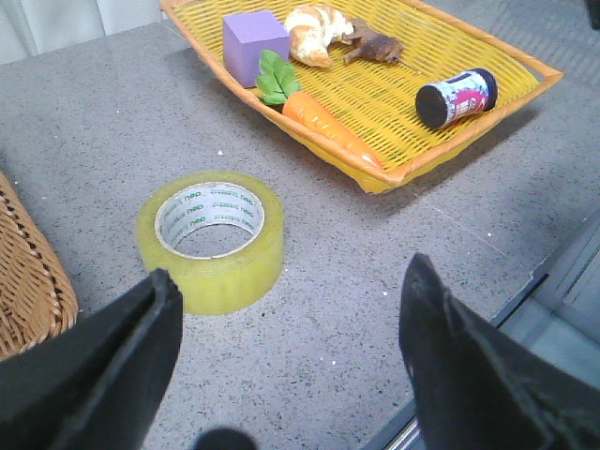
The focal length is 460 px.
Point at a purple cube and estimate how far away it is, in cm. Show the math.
Pixel: (250, 33)
Edge pixels: (224, 53), (289, 44)
Span in the image = √((289 - 224)² + (53 - 44)²) = 66 px
Physical span ≈ 7.9 cm
Depth = focal length × physical span / span in the image = 460 × 7.9 / 66 = 55.1 cm
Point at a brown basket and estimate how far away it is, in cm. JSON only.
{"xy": [38, 304], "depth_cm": 29.2}
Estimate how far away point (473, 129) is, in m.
0.40
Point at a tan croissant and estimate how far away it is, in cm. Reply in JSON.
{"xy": [313, 27], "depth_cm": 57.3}
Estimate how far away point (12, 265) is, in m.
0.32
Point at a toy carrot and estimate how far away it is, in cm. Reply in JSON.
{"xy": [277, 84], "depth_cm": 50.2}
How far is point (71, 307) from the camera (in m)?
0.27
